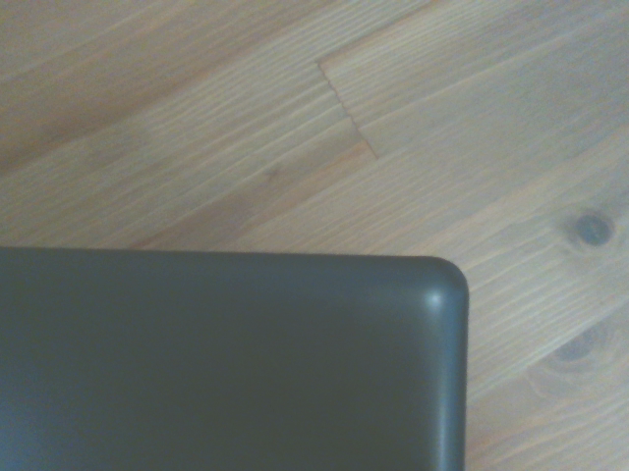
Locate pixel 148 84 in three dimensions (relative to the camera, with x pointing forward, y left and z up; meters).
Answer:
(0.224, 0.061, 0.059)

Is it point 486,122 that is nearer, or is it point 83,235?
point 83,235

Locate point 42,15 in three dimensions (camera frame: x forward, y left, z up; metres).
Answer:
(0.226, 0.101, 0.086)

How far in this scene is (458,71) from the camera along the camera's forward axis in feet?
0.776

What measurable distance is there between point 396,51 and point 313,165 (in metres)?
0.059

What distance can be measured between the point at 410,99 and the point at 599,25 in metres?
0.088

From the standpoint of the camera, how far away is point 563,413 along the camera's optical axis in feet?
0.693

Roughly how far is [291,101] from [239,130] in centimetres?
2.3

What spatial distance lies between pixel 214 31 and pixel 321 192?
0.249ft

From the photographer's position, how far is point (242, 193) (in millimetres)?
218

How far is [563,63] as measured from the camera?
0.792 feet

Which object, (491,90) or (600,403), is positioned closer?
(600,403)

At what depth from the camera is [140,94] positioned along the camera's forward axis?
0.730ft

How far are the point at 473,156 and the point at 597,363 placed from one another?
0.289 ft

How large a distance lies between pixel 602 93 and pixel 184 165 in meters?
0.168

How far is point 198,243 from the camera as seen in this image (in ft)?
0.696

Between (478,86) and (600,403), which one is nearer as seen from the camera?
(600,403)

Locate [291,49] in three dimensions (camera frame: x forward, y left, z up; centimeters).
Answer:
(23.2, 0.8, 7.5)

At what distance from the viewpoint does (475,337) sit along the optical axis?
21.4 centimetres

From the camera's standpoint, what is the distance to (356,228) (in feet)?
0.719

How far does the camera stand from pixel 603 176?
0.233 m
